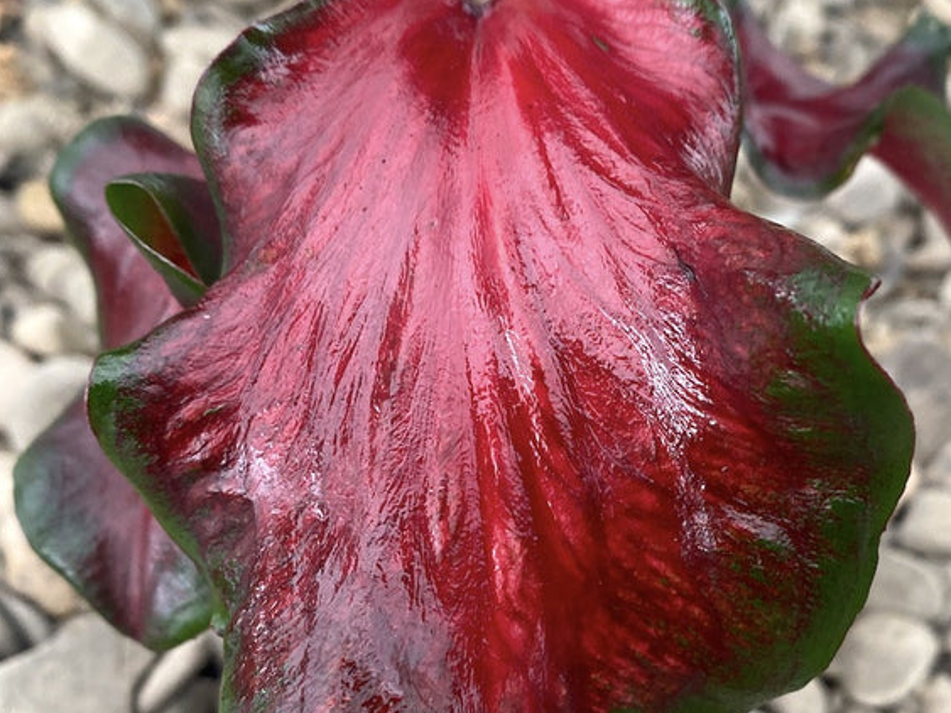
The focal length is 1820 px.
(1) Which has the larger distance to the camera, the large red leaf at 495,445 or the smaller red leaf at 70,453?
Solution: the smaller red leaf
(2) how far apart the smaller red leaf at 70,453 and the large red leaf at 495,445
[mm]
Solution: 111 mm
